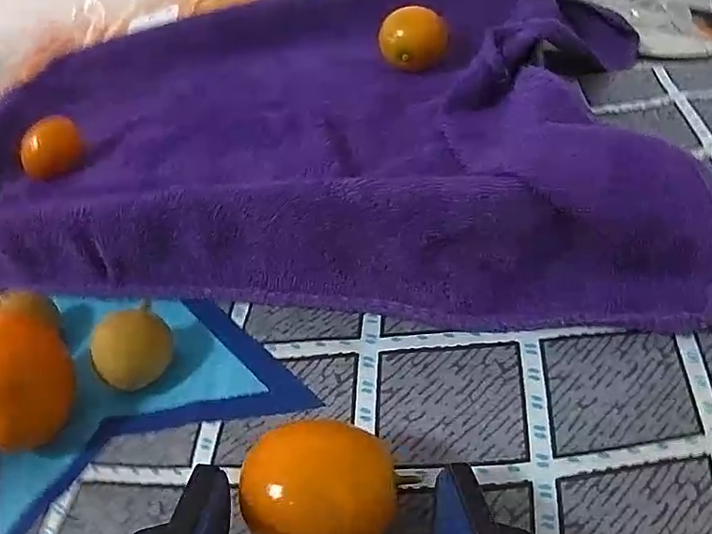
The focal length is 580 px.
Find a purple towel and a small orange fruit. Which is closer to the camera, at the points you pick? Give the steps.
Purple towel: pixel (260, 158), depth ≈ 22.9 cm
Small orange fruit: pixel (317, 496), depth ≈ 10.4 cm
Compare the depths: 10.4 < 22.9
Closer to the camera: small orange fruit
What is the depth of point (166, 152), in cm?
25.8
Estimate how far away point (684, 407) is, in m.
0.118
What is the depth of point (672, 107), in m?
0.194
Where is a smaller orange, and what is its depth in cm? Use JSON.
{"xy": [51, 149], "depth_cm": 26.2}
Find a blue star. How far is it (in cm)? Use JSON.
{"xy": [218, 373], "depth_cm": 16.6}
